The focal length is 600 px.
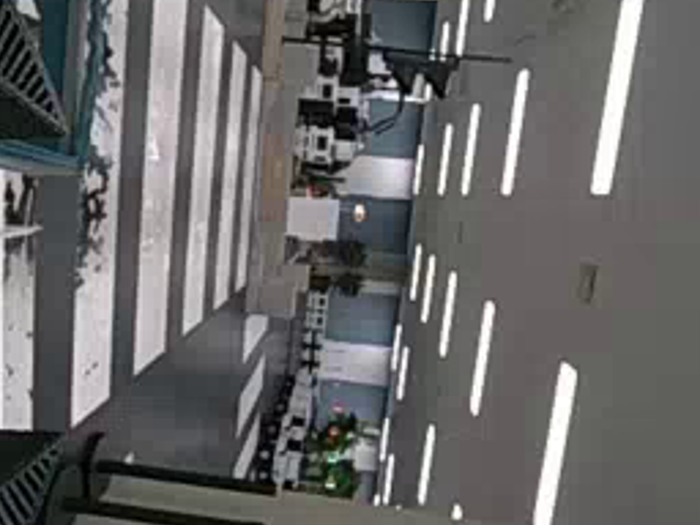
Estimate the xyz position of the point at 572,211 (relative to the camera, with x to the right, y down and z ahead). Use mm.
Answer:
(1595, -363, 4554)

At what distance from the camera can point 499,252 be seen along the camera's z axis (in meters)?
6.47

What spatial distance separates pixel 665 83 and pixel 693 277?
1.17 metres

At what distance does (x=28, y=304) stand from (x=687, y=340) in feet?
9.37

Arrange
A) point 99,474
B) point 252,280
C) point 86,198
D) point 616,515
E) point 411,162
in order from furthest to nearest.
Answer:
point 411,162, point 252,280, point 616,515, point 99,474, point 86,198

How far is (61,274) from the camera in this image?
2.19m

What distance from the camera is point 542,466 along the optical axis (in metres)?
4.49

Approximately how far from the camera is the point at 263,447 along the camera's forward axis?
30.570ft

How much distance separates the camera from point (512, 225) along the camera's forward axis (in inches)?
241.45

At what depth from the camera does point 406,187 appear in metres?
13.83

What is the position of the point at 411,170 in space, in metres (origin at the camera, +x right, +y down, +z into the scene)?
(1.335, -2.064, 13.788)

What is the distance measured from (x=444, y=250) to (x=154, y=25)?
7.40 metres

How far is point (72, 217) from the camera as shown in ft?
7.39

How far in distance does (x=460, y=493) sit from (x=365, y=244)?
7937 mm

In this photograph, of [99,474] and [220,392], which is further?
[220,392]

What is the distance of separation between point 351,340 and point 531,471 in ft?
31.48

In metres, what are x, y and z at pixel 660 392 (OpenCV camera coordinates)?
(1.505, 0.642, 3.085)

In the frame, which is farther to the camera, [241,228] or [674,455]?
[241,228]

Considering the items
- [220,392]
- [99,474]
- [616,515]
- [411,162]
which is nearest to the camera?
[99,474]

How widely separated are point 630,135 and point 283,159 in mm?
4523

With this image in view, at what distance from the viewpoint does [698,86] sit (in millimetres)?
3149

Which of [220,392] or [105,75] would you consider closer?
[105,75]

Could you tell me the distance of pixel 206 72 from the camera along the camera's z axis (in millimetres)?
3993
